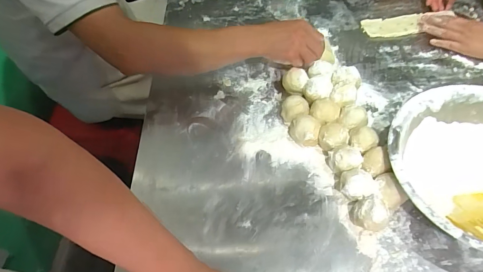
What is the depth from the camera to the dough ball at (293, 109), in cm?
61.2
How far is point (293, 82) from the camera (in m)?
0.638
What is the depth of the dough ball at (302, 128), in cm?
59.0
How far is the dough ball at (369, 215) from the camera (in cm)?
49.3
